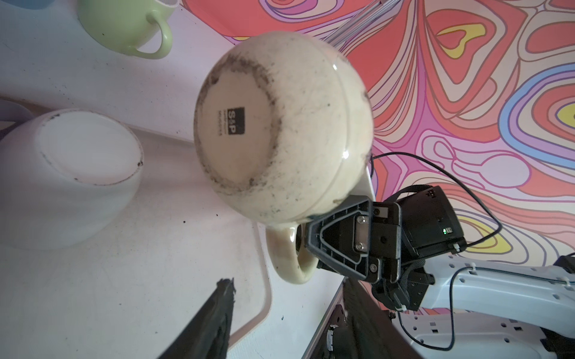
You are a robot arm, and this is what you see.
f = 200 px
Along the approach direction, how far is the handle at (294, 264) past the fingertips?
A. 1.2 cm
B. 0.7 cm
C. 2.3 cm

C

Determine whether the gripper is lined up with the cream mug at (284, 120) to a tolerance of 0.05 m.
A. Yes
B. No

B

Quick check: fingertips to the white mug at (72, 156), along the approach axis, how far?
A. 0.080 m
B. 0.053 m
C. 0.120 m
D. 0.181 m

B

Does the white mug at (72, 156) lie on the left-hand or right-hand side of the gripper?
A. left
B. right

A

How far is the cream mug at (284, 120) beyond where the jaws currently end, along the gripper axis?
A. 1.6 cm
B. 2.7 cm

A

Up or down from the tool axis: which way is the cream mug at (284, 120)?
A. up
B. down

A

